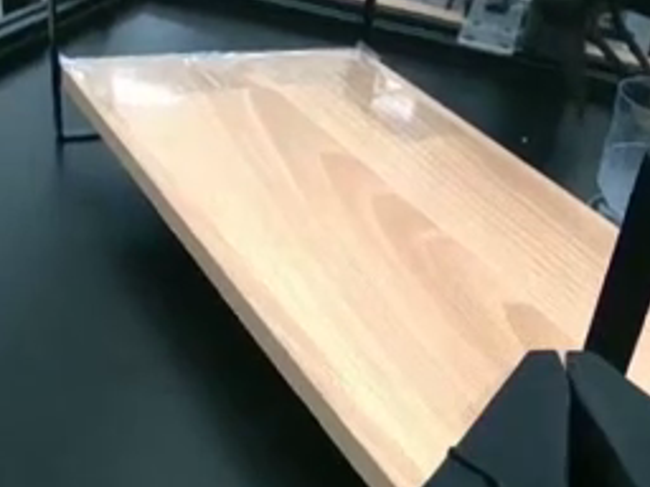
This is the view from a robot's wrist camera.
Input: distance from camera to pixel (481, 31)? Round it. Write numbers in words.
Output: seventy-six centimetres
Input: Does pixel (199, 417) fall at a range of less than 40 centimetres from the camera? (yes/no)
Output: yes
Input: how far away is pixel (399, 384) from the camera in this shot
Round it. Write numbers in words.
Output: twenty-nine centimetres
